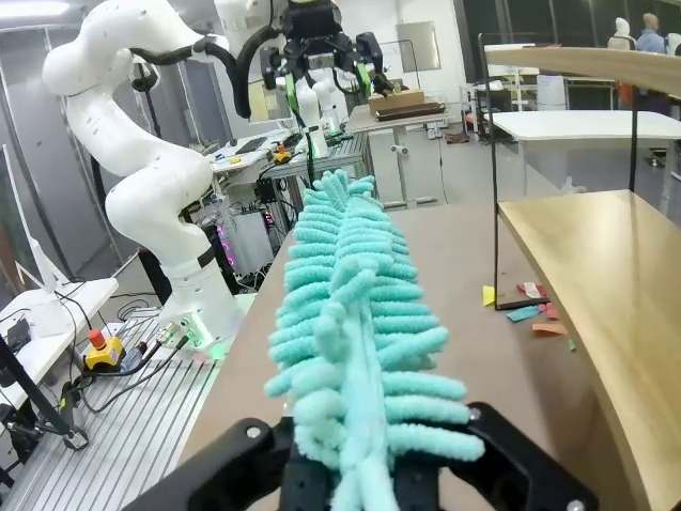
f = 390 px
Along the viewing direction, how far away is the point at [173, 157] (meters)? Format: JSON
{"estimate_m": 0.699}
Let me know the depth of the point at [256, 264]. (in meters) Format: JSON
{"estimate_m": 2.525}
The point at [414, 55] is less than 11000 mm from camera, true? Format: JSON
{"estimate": true}
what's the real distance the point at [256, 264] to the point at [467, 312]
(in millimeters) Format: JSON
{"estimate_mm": 2140}
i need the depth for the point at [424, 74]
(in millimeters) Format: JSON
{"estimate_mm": 5623}
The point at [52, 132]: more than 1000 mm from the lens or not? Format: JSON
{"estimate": true}
